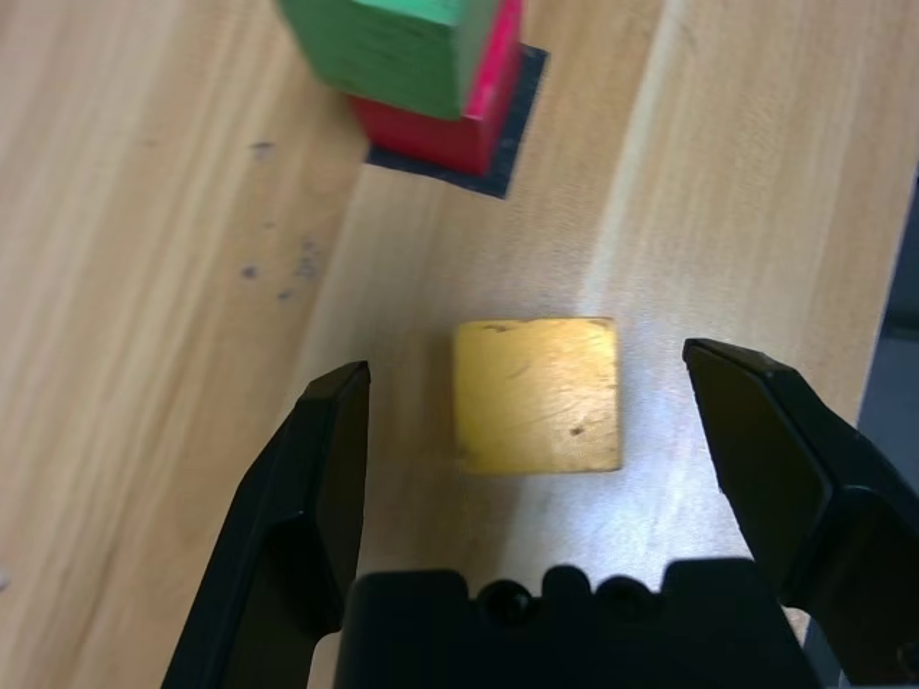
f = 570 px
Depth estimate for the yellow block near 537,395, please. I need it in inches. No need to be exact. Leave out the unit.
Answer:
6
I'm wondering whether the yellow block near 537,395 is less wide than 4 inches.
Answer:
yes
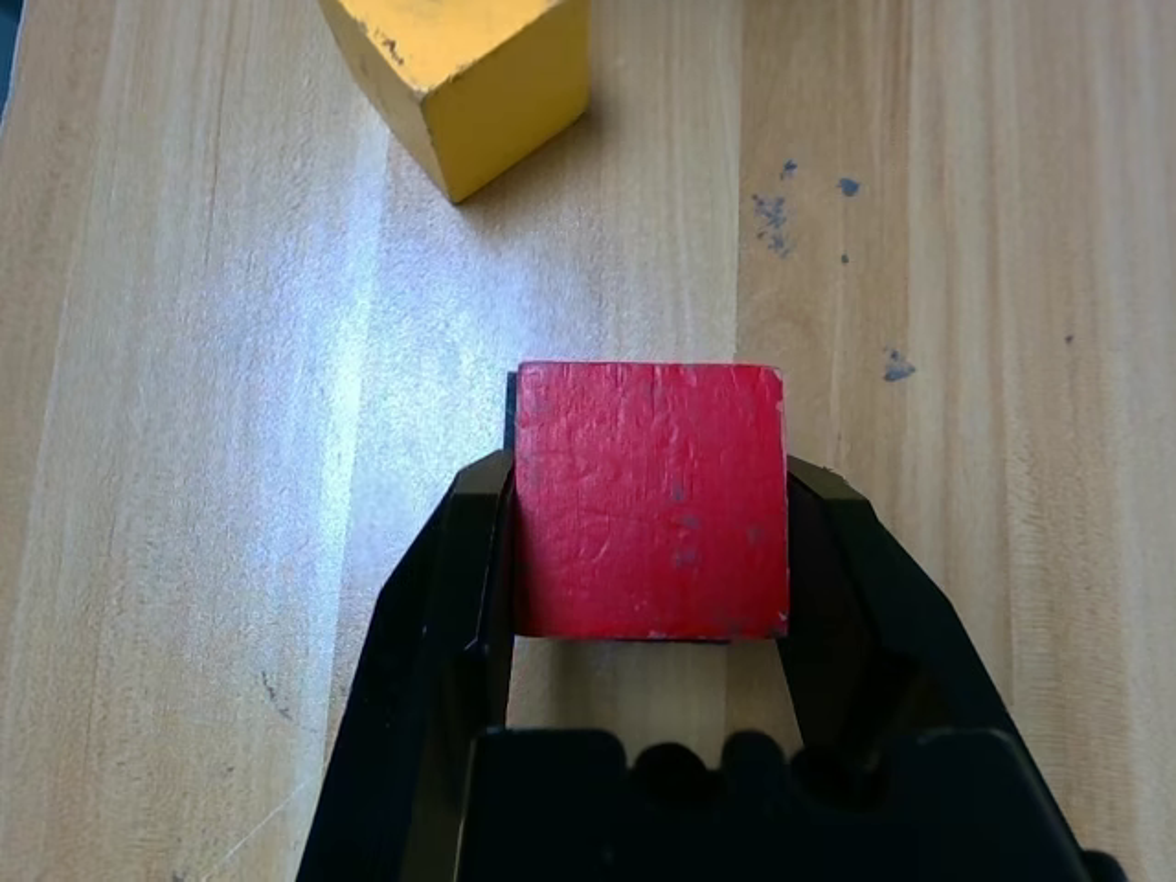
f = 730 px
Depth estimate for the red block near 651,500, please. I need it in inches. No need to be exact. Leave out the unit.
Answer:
4
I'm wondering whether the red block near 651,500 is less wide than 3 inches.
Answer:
yes
